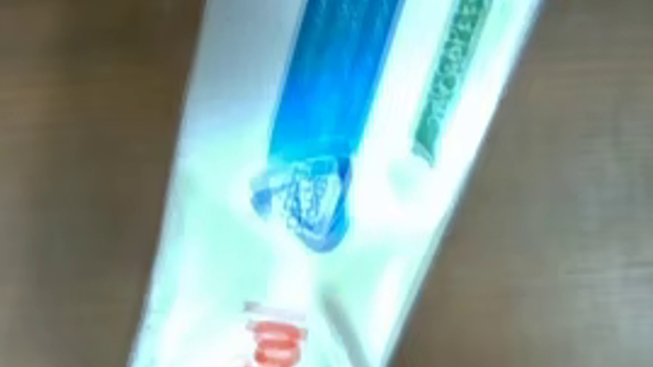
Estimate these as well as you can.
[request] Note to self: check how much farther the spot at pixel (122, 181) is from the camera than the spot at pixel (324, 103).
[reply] ~3.3 cm
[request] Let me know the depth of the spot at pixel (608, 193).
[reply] ~17.5 cm
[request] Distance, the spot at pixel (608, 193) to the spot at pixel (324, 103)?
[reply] ~7.9 cm
